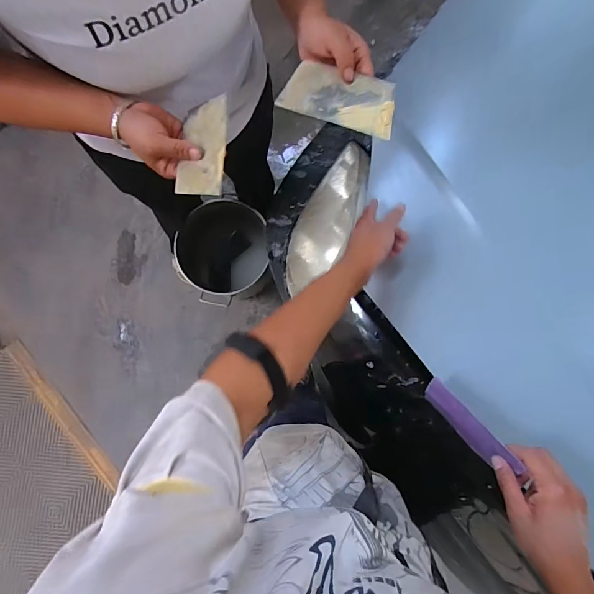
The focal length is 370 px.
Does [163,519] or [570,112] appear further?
[570,112]

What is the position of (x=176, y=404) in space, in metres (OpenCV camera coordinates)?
(-0.109, 0.097, 0.330)

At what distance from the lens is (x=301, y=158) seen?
96.1cm

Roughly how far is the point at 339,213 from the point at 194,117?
382mm

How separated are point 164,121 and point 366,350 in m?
0.476

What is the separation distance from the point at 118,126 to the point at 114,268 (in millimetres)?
1147

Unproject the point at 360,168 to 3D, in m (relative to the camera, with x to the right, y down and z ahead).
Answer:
(0.128, -0.261, 0.743)

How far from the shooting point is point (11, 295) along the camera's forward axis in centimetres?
142.9

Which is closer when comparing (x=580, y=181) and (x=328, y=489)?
(x=328, y=489)

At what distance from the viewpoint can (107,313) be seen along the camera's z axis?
1.441 metres

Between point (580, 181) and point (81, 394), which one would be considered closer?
point (580, 181)

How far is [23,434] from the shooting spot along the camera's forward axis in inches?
55.00

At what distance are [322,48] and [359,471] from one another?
0.532 metres

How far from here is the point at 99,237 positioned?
1452 millimetres

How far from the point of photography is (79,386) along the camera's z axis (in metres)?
1.403

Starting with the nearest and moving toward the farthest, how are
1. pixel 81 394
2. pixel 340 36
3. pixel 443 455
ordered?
pixel 340 36, pixel 443 455, pixel 81 394

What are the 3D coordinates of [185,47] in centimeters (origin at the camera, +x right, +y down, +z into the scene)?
(-12.5, -27.9, 41.1)

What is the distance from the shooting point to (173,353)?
1431 mm

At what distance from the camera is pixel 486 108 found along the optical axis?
0.773 metres

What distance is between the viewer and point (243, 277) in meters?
1.303

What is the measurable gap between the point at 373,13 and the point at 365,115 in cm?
153.9

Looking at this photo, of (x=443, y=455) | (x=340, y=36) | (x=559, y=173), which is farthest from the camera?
(x=559, y=173)

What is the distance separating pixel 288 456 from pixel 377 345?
0.837 ft
